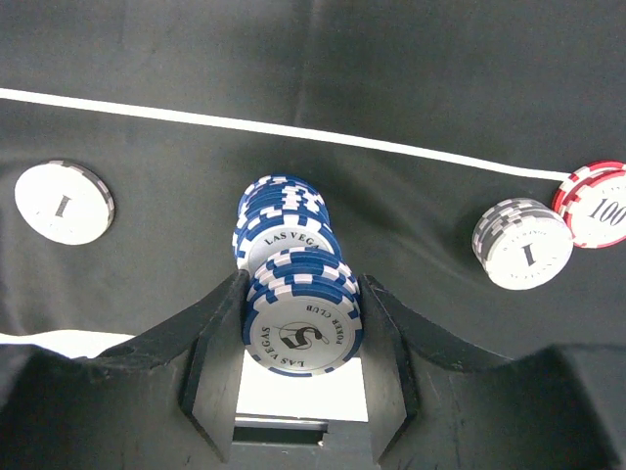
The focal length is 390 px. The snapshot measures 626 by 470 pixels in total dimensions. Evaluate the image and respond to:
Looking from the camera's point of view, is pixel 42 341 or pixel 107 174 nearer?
pixel 107 174

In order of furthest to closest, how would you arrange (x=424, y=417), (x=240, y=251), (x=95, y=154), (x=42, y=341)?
1. (x=42, y=341)
2. (x=95, y=154)
3. (x=240, y=251)
4. (x=424, y=417)

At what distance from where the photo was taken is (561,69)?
156 mm

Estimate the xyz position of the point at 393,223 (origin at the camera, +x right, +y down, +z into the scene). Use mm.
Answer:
(41, -5, 189)

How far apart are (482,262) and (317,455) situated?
7.83 inches

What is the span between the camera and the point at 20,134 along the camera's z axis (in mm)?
162

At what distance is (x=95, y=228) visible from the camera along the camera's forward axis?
178mm

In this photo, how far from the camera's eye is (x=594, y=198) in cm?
17.4

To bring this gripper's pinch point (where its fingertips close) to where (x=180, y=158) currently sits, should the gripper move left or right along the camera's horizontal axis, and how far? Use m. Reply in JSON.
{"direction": "left", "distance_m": 0.055}

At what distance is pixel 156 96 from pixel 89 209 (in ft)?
0.20

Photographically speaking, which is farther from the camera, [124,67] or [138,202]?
[138,202]

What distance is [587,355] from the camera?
34mm

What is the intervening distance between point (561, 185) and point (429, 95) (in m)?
0.08

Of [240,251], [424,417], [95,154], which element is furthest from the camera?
[95,154]

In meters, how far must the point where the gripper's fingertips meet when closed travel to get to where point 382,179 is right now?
0.06

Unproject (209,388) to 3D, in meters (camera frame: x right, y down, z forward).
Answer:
(-0.023, 0.036, 0.088)

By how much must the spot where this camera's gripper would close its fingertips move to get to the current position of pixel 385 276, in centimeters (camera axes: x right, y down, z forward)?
(4.3, 0.4, 5.5)

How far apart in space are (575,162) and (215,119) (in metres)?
0.16

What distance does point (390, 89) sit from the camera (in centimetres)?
15.8

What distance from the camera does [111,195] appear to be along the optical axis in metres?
0.18

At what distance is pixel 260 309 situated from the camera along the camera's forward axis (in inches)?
4.59

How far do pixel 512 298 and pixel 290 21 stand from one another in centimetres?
18.2

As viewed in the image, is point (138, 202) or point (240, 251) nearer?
point (240, 251)

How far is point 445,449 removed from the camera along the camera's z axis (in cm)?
6.1

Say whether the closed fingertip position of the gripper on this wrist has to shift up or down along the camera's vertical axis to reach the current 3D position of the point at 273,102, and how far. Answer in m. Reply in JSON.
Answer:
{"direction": "up", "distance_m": 0.073}

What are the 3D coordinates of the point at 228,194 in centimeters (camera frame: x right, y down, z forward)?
(-3.8, -1.8, 17.9)

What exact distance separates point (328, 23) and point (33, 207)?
0.493 ft
